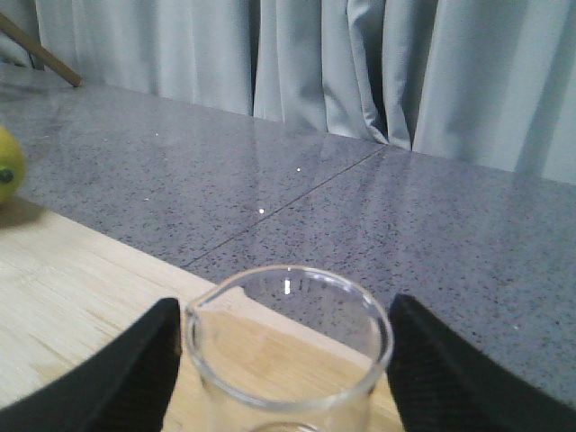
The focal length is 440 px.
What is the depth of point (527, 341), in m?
0.218
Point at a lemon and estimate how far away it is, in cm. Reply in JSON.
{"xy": [13, 168], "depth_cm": 26.3}
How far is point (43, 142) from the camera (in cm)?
47.0
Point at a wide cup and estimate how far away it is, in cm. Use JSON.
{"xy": [291, 342], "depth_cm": 17.9}
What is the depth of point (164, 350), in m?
0.097
